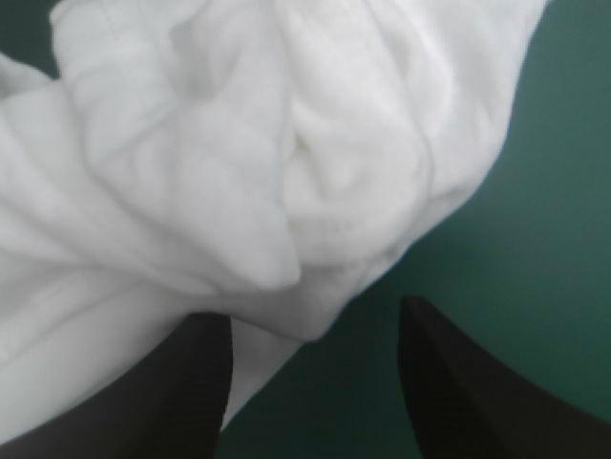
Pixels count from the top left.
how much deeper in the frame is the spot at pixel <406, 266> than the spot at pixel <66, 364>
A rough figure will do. roughly 2 centimetres
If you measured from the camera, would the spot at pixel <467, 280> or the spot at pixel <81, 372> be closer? the spot at pixel <81, 372>
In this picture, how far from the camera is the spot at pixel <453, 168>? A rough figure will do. roughly 12 centimetres
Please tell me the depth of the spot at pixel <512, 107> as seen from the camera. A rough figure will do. roughly 13 centimetres
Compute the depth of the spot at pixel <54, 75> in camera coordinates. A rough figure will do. roughly 13 centimetres
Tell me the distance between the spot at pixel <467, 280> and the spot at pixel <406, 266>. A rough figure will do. roughly 2 centimetres
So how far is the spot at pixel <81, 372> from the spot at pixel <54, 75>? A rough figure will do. roughly 8 centimetres
